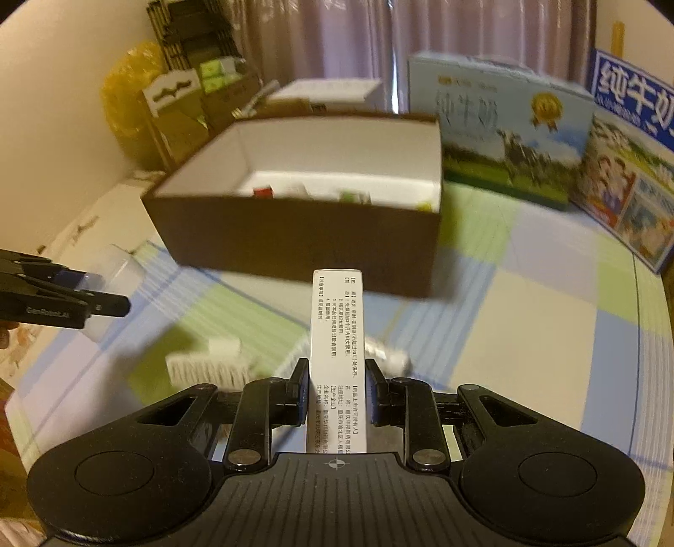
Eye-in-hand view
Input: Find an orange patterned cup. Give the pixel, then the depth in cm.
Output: No orange patterned cup in this image
Input: Does the photo show a narrow white carton? Reply YES or NO.
Output: YES
Input: Depth-wise, which is further back, the spot at (353, 220) or the spot at (161, 258)?
Output: The spot at (161, 258)
